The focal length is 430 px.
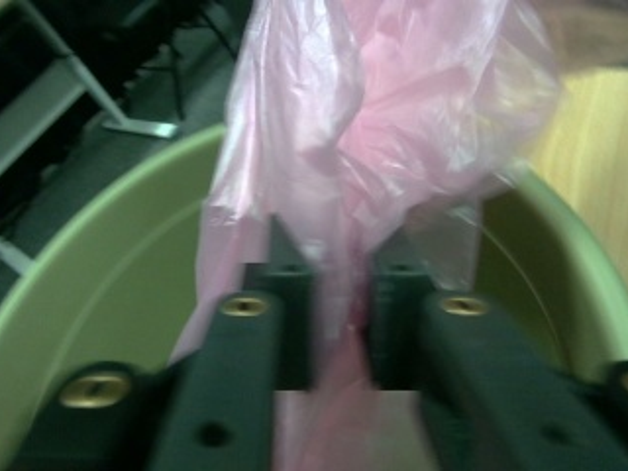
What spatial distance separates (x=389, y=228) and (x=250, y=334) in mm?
46

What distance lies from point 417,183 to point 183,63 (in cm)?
225.2

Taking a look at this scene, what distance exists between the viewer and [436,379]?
6.7 cm

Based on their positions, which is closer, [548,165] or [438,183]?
[438,183]

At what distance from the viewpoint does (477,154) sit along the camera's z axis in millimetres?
107

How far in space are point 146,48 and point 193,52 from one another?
0.25 metres

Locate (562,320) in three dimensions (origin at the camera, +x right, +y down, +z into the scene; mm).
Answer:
(64, 22, 113)

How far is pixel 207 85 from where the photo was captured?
189.0 cm

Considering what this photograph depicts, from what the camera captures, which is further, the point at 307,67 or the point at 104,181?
the point at 104,181

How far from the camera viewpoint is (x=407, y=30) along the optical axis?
0.401 ft

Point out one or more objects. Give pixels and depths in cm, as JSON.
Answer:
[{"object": "bin", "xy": [95, 295], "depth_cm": 19.5}, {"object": "bag", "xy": [369, 126], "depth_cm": 11.1}]

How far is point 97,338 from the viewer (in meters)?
0.20

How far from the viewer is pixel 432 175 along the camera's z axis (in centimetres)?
10.5

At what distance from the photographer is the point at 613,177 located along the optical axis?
0.34 meters

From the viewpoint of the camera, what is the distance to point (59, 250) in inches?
7.15

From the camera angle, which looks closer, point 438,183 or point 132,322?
point 438,183

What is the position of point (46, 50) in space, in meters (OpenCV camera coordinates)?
(-1.094, -0.758, 1.664)

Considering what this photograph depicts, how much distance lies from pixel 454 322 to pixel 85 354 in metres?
0.18
